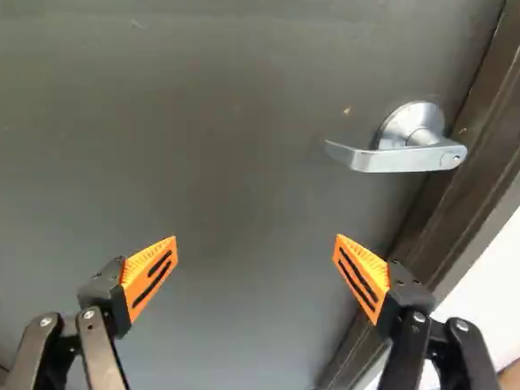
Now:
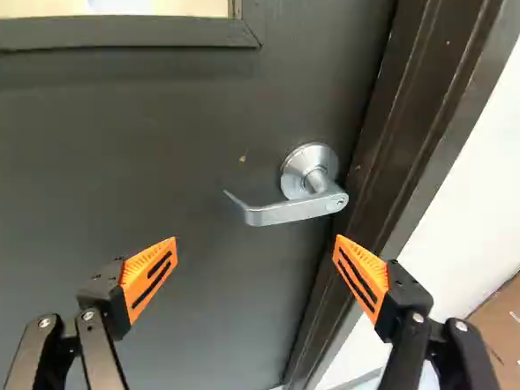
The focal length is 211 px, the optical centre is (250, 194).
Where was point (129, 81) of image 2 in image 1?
[269, 17]
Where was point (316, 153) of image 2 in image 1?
[422, 111]
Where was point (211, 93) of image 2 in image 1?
[336, 35]
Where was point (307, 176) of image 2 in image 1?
[412, 134]
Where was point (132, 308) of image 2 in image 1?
on the gripper
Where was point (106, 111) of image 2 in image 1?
[242, 45]
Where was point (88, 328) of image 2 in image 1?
on the gripper
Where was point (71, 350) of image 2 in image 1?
on the gripper
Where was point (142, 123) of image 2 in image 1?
[268, 61]
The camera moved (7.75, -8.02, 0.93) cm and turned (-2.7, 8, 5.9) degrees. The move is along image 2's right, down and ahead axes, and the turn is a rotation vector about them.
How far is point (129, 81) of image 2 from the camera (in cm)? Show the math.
Match in image 1: (269, 17)
Lens distortion: small
Without the rotation = (269, 17) rotated by (2.7, -8, -5.9) degrees = (220, -1)
Parallax in x = 220 - 129 = 91 px
Pixels from centre = 220 - 250 = -30 px
Depth = (focal length * move right - pixels from centre * move ahead) / parallax = (211 * 7.75 - (-30) * 0.93) / 91 = (1635.25 - (-27.9)) / 91 = 1663.15 / 91 = 18.3 cm
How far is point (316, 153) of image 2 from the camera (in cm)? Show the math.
Match in image 1: (422, 111)
Lens distortion: small
Without the rotation = (422, 111) rotated by (2.7, -8, -5.9) degrees = (372, 93)
Parallax in y = 93 - 153 = -60 px
Pixels from centre = 93 - 194 = -101 px
Depth = (focal length * move down - pixels from centre * move ahead) / parallax = (211 * (-8.02) - (-101) * 0.93) / (-60) = (-1692.22 - (-93.93)) / (-60) = -1598.29 / (-60) = 26.6 cm
